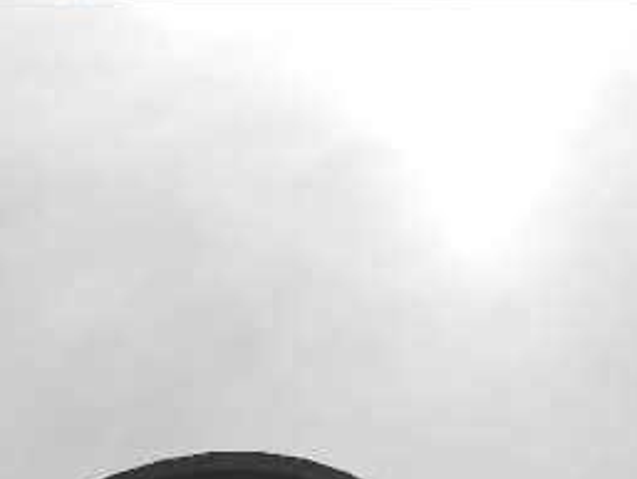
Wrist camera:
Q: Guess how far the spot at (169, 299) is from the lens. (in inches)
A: 10.3in
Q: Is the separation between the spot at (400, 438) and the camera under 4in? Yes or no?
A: No
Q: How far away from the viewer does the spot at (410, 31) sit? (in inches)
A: 13.8in
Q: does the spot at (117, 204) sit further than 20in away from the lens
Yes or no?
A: No
